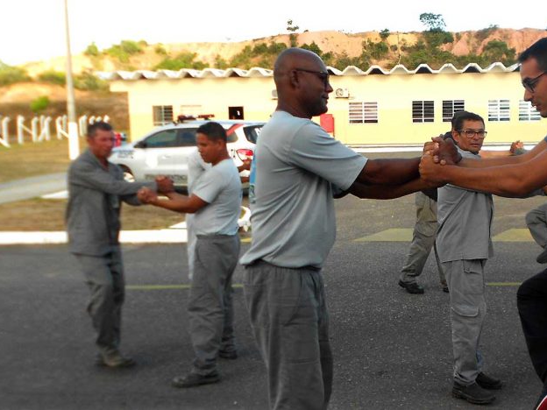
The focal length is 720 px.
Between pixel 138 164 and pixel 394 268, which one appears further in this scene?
pixel 138 164

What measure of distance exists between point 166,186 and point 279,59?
2.24 m

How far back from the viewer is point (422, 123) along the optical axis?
5.82m

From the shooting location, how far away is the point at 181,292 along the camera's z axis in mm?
7225

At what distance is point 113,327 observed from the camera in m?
5.03

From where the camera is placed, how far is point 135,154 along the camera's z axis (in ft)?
52.7

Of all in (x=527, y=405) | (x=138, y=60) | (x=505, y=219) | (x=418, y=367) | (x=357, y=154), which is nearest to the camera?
(x=357, y=154)

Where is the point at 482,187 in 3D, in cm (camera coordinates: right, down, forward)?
(84, -7, 284)

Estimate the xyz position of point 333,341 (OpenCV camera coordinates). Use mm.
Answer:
(449, 1018, 5389)

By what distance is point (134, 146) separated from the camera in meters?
16.1

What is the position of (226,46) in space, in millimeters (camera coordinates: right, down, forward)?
(-701, -2415, 11219)

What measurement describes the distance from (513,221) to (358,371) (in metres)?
7.60

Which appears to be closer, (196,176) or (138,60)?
(196,176)

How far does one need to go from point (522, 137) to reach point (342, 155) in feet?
14.5

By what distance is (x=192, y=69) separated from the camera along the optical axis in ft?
85.6

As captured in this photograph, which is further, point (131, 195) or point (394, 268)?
point (394, 268)

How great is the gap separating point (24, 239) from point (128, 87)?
19.4m

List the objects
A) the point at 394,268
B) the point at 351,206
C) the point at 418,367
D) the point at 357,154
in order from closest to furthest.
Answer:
the point at 357,154, the point at 418,367, the point at 394,268, the point at 351,206

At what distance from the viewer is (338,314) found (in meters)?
6.11

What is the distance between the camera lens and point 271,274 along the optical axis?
282cm

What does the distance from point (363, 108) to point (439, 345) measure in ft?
11.0

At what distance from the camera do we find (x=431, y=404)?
4.09 metres

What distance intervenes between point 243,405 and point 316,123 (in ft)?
6.91
